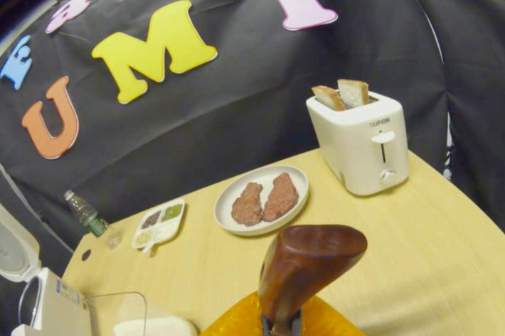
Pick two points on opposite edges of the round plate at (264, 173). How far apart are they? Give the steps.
True span ≈ 20.1 cm
Edge pixels: (215, 216), (309, 185)
Apparent span = √((309 - 215)² + (216 - 185)²) = 99 px
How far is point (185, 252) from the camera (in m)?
0.42
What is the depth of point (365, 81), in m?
0.57
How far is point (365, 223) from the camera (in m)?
0.33
